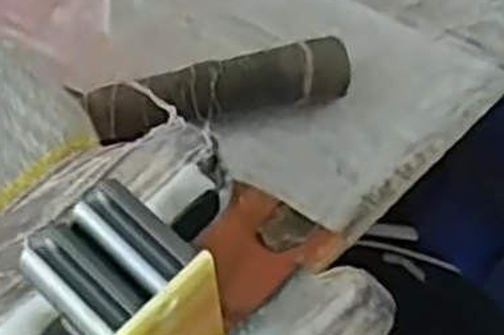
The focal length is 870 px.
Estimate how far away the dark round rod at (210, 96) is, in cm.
40.4
